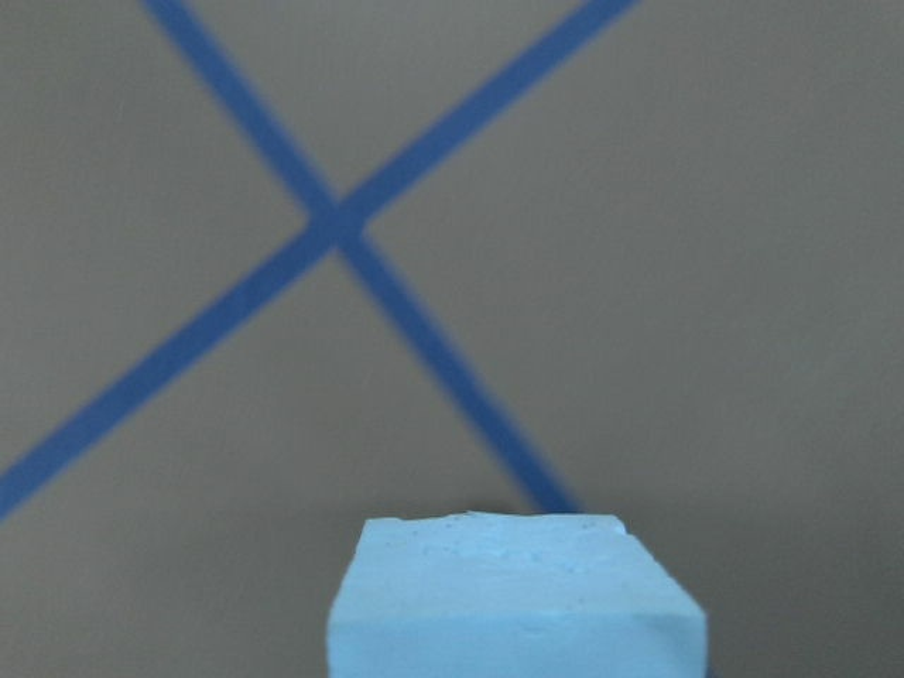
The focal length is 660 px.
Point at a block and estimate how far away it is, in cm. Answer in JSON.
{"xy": [469, 593], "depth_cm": 11.6}
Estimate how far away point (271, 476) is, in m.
0.176
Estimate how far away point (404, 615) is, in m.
0.109
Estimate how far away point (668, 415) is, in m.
0.183
